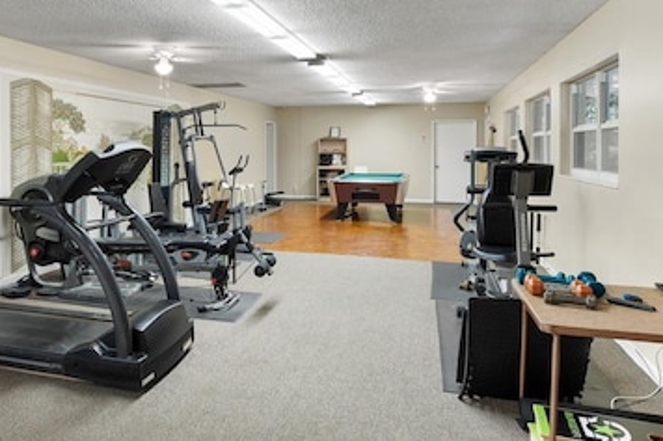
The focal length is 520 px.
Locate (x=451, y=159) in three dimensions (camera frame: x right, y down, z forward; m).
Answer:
(2.48, -1.40, 11.91)

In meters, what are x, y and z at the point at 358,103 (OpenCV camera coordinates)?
(0.51, -2.53, 11.18)

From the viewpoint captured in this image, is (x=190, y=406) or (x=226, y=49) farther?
(x=226, y=49)

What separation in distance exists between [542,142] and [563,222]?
162 cm

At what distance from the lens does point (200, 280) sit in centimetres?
507

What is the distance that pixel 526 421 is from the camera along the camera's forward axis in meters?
2.62

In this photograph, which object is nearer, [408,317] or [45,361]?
[45,361]

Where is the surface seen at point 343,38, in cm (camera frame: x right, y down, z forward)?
(9, -171, 480)

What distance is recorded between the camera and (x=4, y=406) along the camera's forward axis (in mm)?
2396

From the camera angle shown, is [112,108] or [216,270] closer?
[216,270]

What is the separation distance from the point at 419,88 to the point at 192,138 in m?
4.69

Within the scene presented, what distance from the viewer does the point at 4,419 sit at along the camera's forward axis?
2.28 m

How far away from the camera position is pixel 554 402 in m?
2.08

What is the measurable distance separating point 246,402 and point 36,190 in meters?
1.78

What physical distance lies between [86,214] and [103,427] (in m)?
3.57

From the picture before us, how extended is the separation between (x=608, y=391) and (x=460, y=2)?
2.56m

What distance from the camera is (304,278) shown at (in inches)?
204

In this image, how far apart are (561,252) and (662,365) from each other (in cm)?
231

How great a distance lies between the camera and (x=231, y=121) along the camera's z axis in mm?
9300

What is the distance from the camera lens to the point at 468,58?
6.08 m

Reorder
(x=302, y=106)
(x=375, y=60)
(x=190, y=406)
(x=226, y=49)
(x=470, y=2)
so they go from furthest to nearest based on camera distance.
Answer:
(x=302, y=106) > (x=375, y=60) > (x=226, y=49) > (x=470, y=2) > (x=190, y=406)

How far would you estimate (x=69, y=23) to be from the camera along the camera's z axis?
3.73 meters

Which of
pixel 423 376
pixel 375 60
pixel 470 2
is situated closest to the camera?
pixel 423 376
